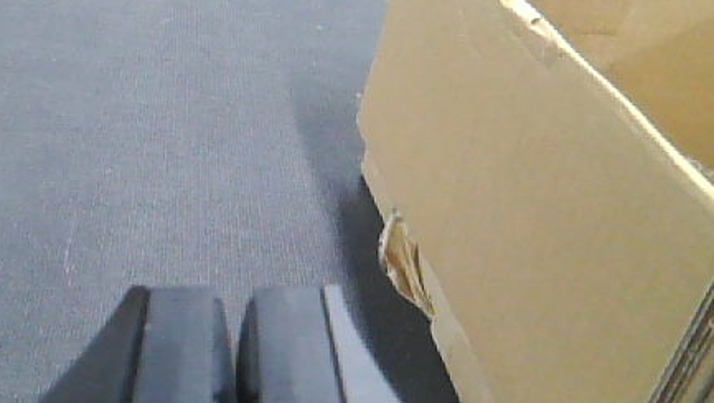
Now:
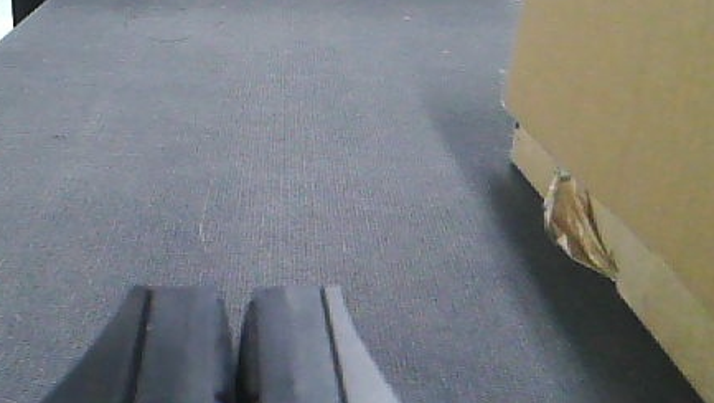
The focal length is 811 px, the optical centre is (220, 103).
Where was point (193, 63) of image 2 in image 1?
[70, 32]
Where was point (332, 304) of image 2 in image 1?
on the gripper
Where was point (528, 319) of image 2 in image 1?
hidden
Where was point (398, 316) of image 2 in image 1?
hidden
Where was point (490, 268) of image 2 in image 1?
hidden
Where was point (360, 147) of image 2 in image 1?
[225, 151]
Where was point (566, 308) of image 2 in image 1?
[385, 350]
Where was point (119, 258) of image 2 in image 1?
out of view
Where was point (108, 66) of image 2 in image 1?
out of view
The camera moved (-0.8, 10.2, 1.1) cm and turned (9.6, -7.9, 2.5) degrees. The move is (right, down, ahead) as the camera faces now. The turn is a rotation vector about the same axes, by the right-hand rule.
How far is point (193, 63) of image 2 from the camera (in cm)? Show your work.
In image 1: (70, 32)
Lens distortion: small
Corrected for the turn = (70, 32) rotated by (-9.6, 7.9, -2.5) degrees = (184, 173)
Disparity in y = 173 - 63 = 110 px
Pixels from centre = 173 - 103 = 70 px
Depth = (focal length × move down - pixels from centre × move ahead) / disparity = (811 × 10.2 - 70 × 1.1) / 110 = (8272.2 - 77) / 110 = 8195.2 / 110 = 74.5 cm
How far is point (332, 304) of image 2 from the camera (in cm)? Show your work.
In image 1: it moves with the camera, so can't triangulate
Estimated depth ≈ 9.7 cm
